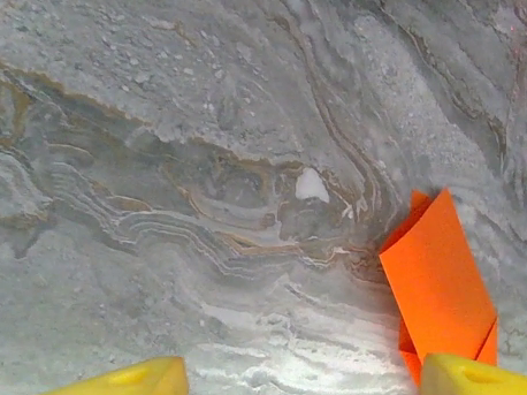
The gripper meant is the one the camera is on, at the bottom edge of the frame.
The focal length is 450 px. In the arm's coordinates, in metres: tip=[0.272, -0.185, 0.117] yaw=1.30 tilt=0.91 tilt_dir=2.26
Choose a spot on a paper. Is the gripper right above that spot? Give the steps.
Paper: at (440, 279)
Spot straight below the gripper: (144, 357)
Gap right in the picture: about 0.172 m
Gap up in the picture: about 0.039 m
Picture right, in the arm's axes = (cos(yaw), sin(yaw)) = (cos(1.30), sin(1.30)) = (0.267, 0.964)
Picture up, in the arm's axes = (-sin(yaw), cos(yaw)) = (-0.964, 0.267)
Move = gap right * picture right + gap up * picture up = 0.172 * (0.267, 0.964) + 0.039 * (-0.964, 0.267) = (0.008, 0.176) m
New position = tip + move = (0.272, -0.185) + (0.008, 0.176) = (0.280, -0.009) m
Length of the move = sqrt(0.008^2 + 0.176^2) = 0.176 m
Lined up (within 0.02 m)? 0.176 >= 0.02, so no
